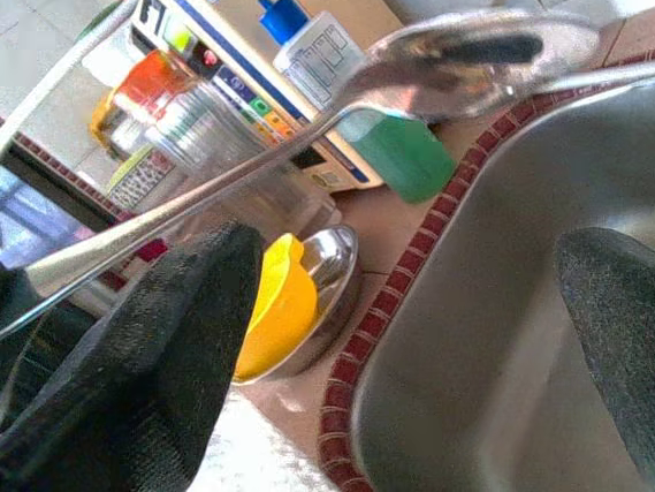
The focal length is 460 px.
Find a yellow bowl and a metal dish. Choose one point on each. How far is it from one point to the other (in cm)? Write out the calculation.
Yellow bowl: pixel (284, 310), depth ≈ 34.2 cm
Metal dish: pixel (330, 249), depth ≈ 41.0 cm
Difference across the image ≈ 4.9 cm
Depth difference = 41.0 - 34.2 = 6.8 cm
Total distance = √(difference across the image² + depth difference²) = √(4.9² + 6.8²) = 8.4 cm
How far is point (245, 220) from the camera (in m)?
0.52
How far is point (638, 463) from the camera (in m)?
0.07
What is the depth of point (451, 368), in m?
0.37
